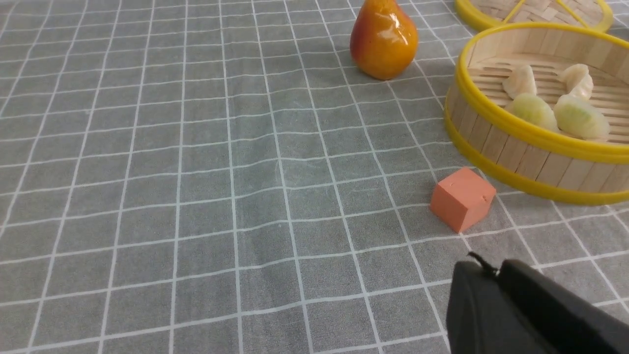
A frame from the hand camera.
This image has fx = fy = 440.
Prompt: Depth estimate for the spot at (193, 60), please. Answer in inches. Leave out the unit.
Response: 22.8

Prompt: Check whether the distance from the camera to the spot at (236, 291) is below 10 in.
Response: no

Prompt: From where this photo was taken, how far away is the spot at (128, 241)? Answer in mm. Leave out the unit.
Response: 375

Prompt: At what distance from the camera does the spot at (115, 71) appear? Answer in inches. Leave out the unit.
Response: 21.9

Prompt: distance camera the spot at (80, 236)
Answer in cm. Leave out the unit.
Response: 37.8

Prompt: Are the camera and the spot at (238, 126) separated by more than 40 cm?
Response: yes

